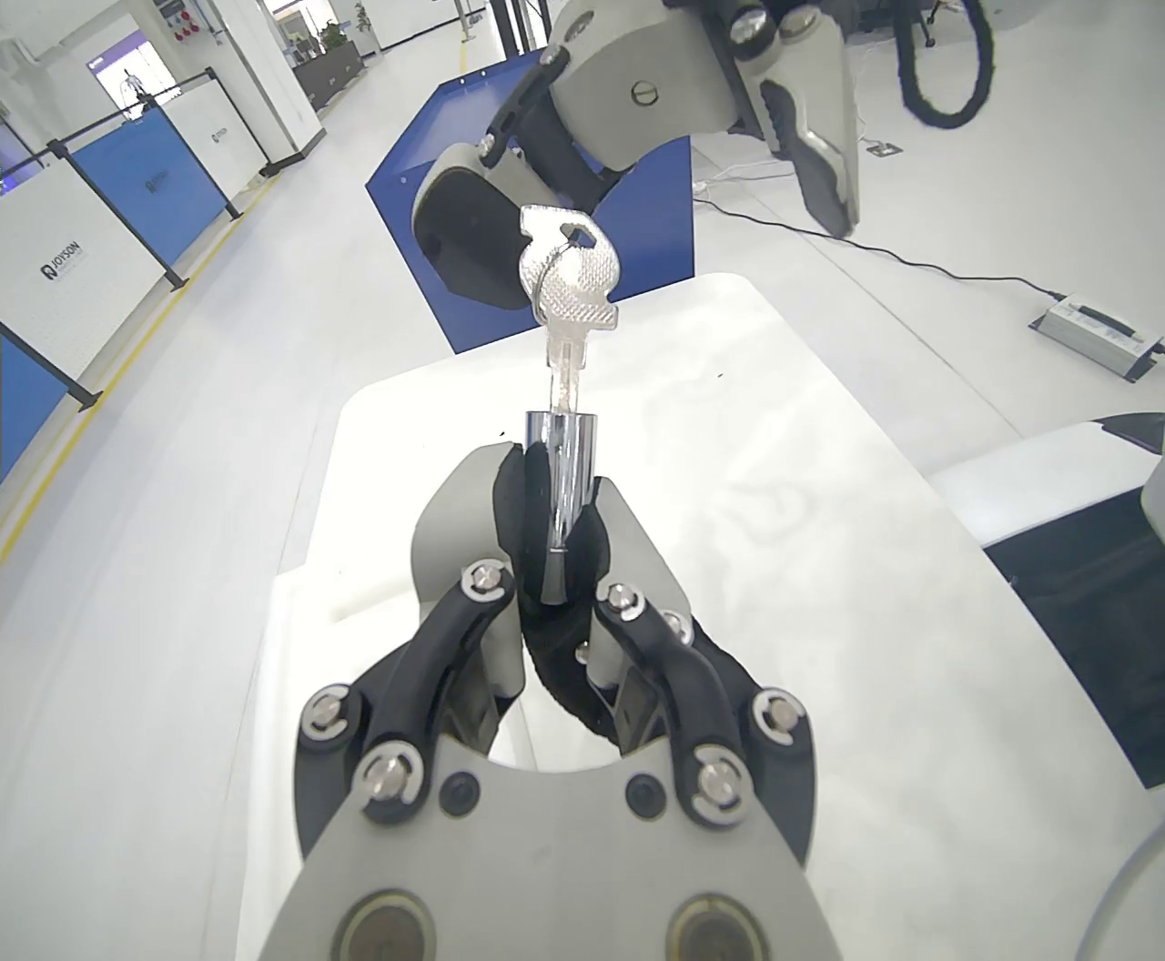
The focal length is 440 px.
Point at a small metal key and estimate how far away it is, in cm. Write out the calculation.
Position in the image: (568, 278)
Edges: (564, 413), (571, 211)
Size in the image = sqrt((571 - 564)^2 + (413 - 211)^2) = 202 px
Real size ≈ 5.7 cm
Distance from the camera = focal length * real size / size in the image = 440 * 5.7 / 202 = 12.4 cm
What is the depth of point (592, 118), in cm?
14.0
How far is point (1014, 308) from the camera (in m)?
1.18
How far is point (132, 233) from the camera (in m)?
2.99
